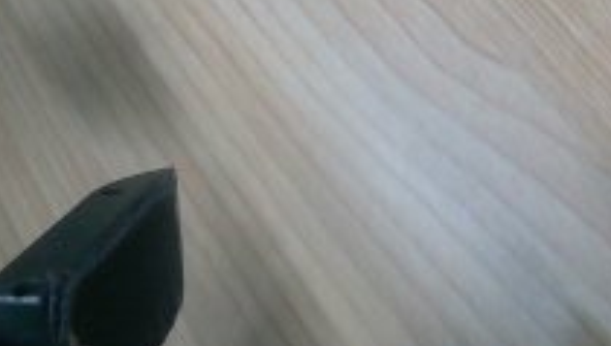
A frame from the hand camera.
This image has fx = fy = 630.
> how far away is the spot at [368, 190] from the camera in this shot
13.1 centimetres
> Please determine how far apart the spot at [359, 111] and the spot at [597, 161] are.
5.2 centimetres
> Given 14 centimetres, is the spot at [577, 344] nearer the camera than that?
yes
